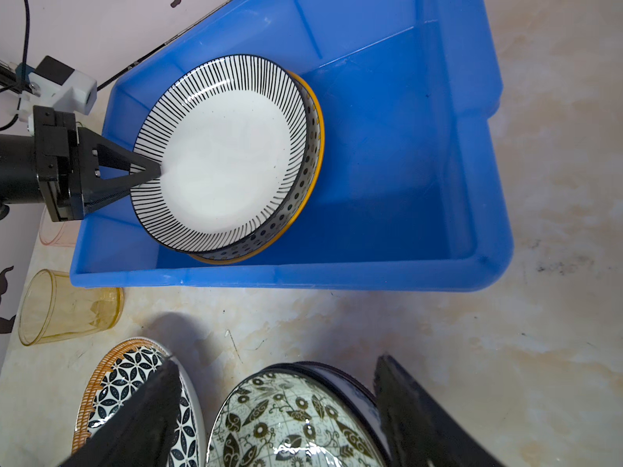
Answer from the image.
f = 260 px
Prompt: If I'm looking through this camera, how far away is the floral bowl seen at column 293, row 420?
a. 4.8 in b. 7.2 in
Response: b. 7.2 in

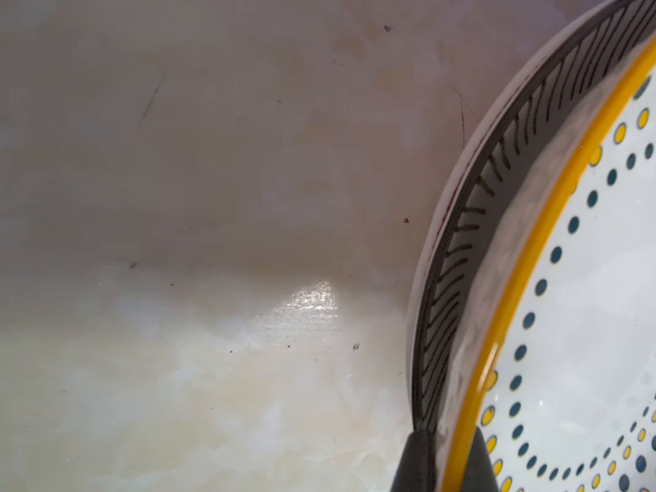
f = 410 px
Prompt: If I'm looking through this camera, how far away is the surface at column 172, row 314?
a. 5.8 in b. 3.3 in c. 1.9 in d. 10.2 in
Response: a. 5.8 in

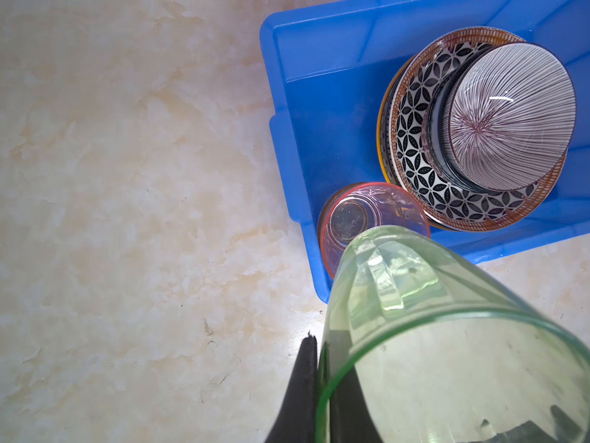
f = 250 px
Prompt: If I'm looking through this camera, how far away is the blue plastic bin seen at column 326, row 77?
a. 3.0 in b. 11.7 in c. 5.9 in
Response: b. 11.7 in

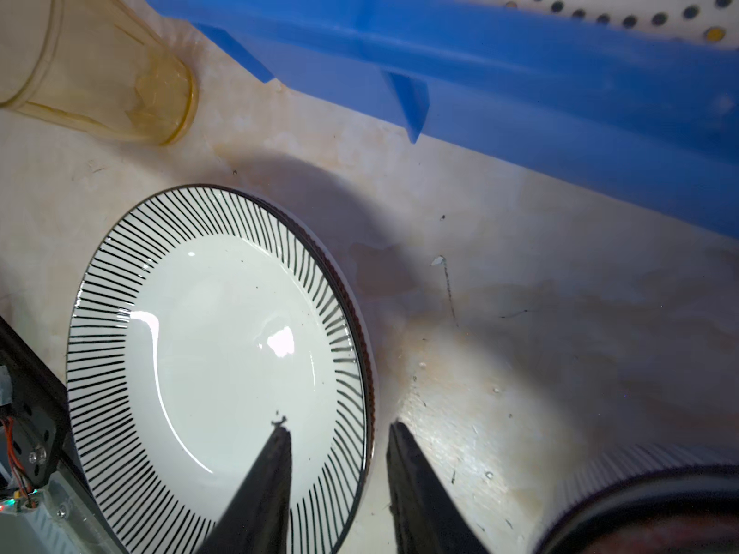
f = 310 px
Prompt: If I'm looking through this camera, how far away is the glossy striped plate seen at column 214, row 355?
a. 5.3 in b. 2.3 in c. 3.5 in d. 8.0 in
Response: d. 8.0 in

